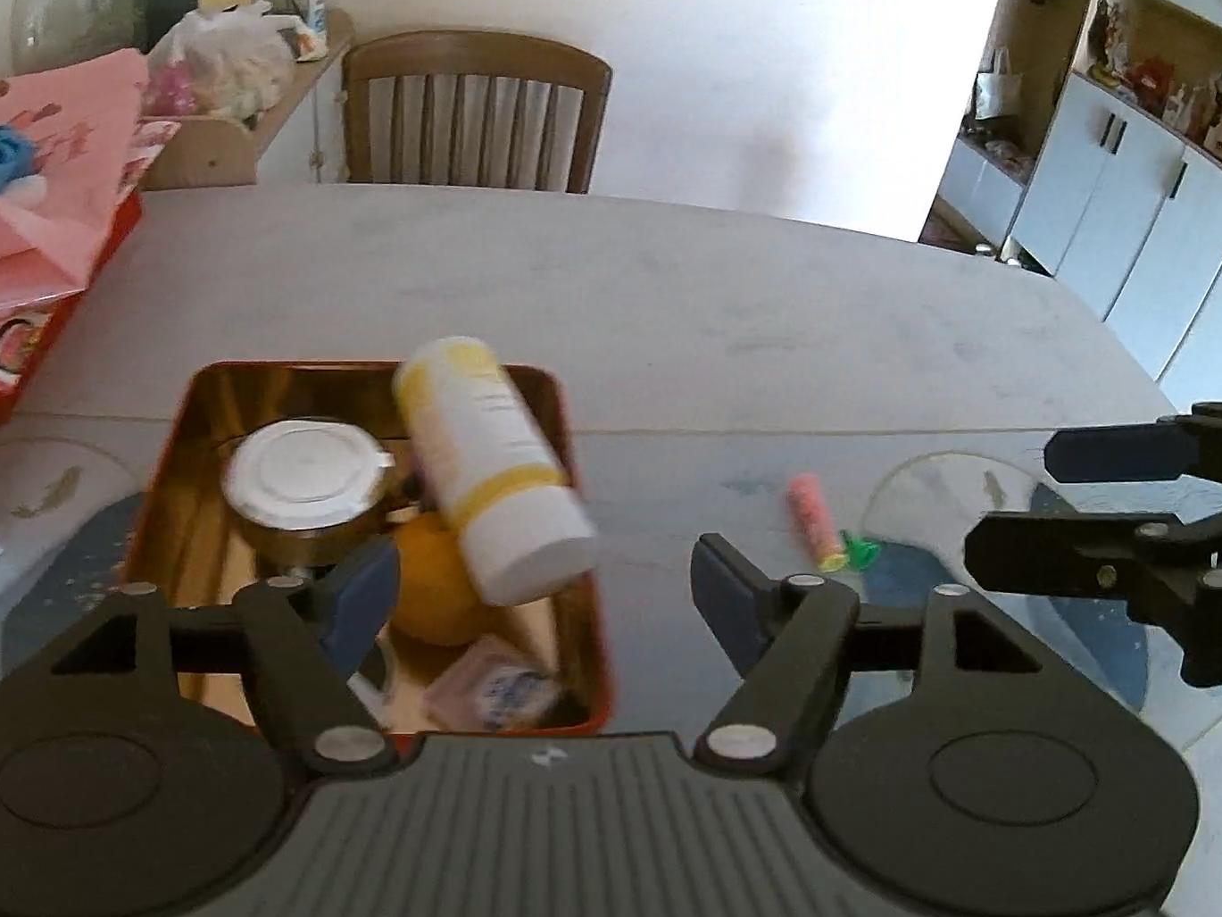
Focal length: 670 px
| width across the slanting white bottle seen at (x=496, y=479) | 4.5 centimeters |
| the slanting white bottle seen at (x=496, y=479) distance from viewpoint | 22.8 centimeters |
